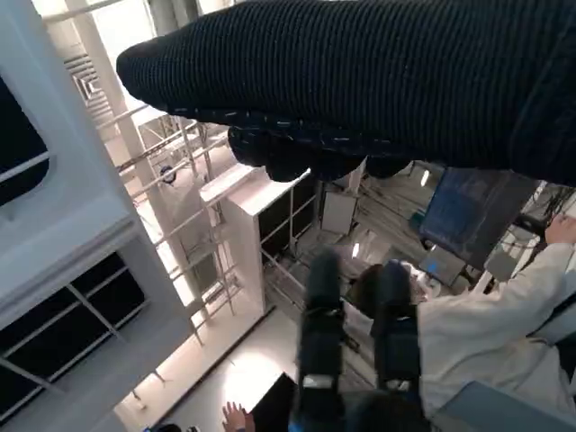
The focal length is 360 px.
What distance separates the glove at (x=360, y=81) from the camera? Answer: ~64 millimeters
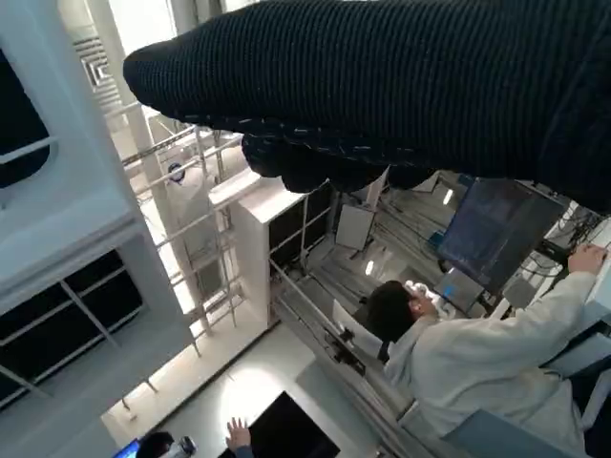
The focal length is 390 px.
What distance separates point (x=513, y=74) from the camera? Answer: ~57 millimeters
